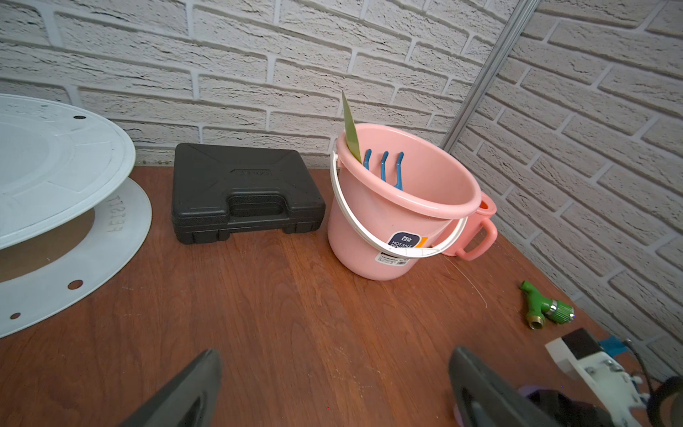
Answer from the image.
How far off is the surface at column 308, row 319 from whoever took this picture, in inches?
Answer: 13.0
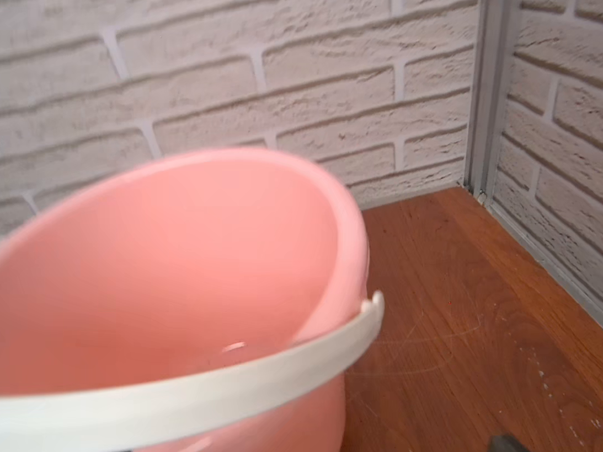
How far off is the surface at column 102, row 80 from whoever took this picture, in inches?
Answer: 17.9
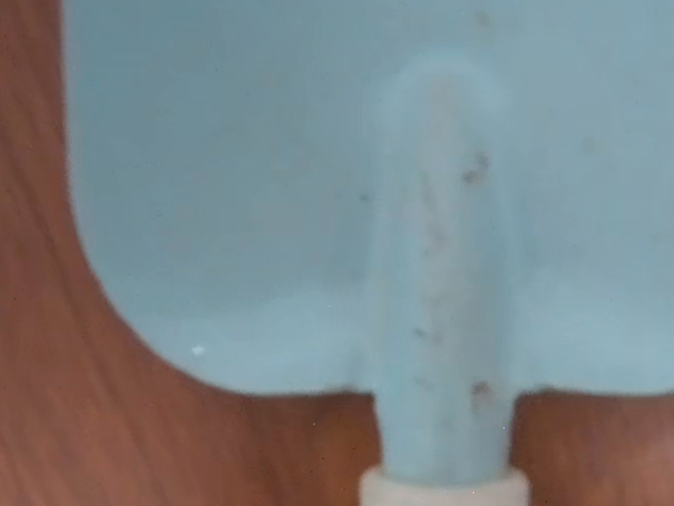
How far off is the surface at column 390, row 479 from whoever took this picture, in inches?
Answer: 2.8
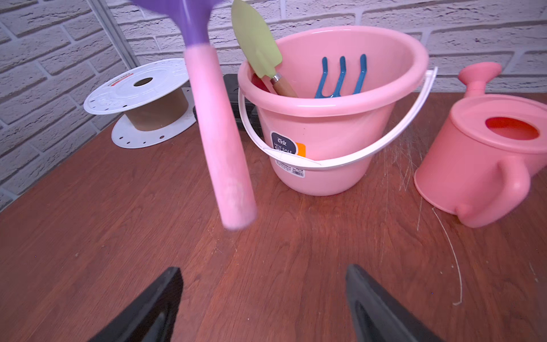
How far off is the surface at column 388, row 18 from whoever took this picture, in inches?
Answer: 17.9
